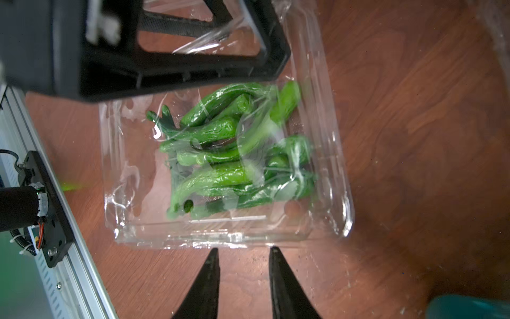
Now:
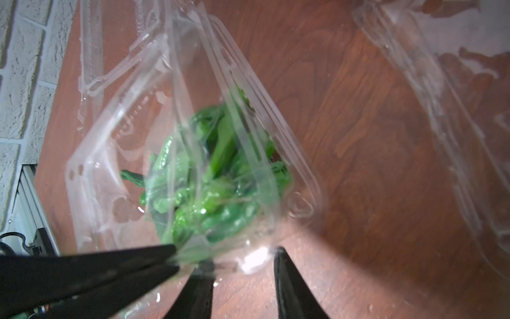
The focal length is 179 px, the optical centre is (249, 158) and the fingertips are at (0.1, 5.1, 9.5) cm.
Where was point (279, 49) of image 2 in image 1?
[370, 11]
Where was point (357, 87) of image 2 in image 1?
[448, 68]
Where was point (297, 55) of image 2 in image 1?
[389, 21]
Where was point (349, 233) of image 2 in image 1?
[401, 203]
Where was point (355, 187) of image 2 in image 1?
[419, 163]
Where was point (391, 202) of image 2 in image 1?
[451, 182]
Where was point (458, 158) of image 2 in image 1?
out of view
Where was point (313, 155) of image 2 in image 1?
[382, 127]
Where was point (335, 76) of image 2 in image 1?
[426, 53]
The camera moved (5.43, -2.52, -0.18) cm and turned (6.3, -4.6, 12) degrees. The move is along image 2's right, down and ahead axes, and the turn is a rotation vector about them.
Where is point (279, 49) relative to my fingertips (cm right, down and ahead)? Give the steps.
Same point in image 1: (370, 11)
Lens distortion: small
Without the rotation = (370, 11) rotated by (-6.3, 4.6, -12) degrees = (349, 13)
Disparity in x = 349 - 279 = 70 px
Pixels from centre = 349 - 249 = 100 px
Depth = (focal length × move right - pixels from centre × move ahead) / disparity = (179 × 5.43 - 100 × (-0.18)) / 70 = (971.97 - (-18)) / 70 = 989.97 / 70 = 14.1 cm
Right of the camera ≈ 2.4 cm
Down from the camera ≈ -8.0 cm
From the fingertips = (right, down, depth) - fingertips = (2.4, -8.0, 14.1) - (0.1, 5.1, 9.5) = (2.3, -13.1, 4.6) cm
Would closing now pinch that exact spot? no
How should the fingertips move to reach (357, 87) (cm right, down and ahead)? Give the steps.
Same point in image 1: (448, 68)
Lens distortion: small
Without the rotation = (448, 68) rotated by (-6.3, 4.6, -12) degrees = (446, 43)
Disparity in x = 446 - 357 = 89 px
Pixels from centre = 446 - 249 = 197 px
Depth = (focal length × move right - pixels from centre × move ahead) / disparity = (179 × 5.43 - 197 × (-0.18)) / 89 = (971.97 - (-35.46)) / 89 = 1007.43 / 89 = 11.3 cm
Right of the camera ≈ 6.9 cm
Down from the camera ≈ -4.2 cm
From the fingertips = (right, down, depth) - fingertips = (6.9, -4.2, 11.3) - (0.1, 5.1, 9.5) = (6.8, -9.3, 1.8) cm
Would closing now pinch that exact spot? no
